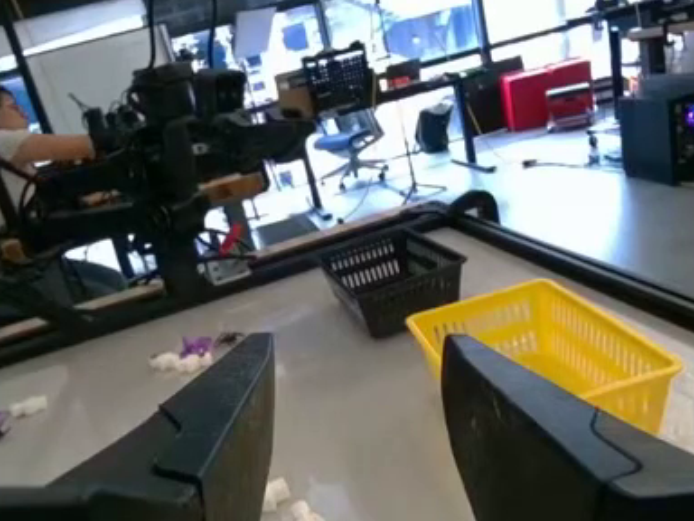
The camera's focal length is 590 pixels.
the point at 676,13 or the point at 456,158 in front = The point at 676,13
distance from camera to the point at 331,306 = 0.644 m
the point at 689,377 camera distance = 0.393 m
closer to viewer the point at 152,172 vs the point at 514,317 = The point at 514,317
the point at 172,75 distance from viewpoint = 0.619 m
